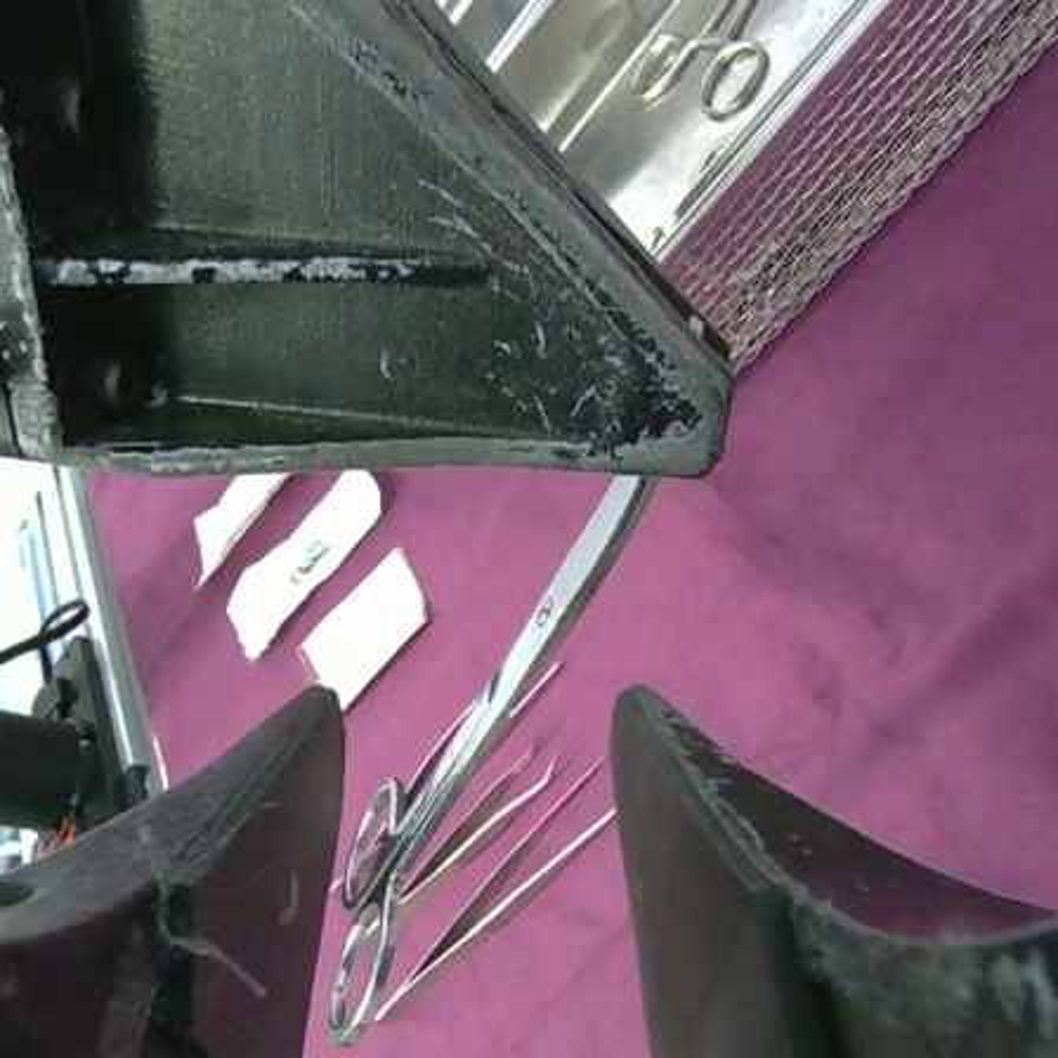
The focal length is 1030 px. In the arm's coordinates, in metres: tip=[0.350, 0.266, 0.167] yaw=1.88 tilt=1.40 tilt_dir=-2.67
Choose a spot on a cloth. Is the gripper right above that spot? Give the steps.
Cloth: at (1045, 596)
Spot straight below the gripper: (928, 851)
Error right in the picture ~ 0.041 m
Error up in the picture ~ 0.055 m
Picture right, in the arm's axes = (cos(yaw), sin(yaw)) = (cos(1.88), sin(1.88)) = (-0.304, 0.953)
Picture up, in the arm's axes = (-sin(yaw), cos(yaw)) = (-0.953, -0.304)
Move = error right * picture right + error up * picture up = 0.041 * (-0.304, 0.953) + 0.055 * (-0.953, -0.304) = (-0.065, 0.022) m
Goal = tip + move = (0.350, 0.266) + (-0.065, 0.022) = (0.285, 0.288) m
Length of the move = sqrt((-0.065)**2 + 0.022**2) = 0.069 m
Lined up (within 0.02 m)? 0.069 >= 0.02, so no
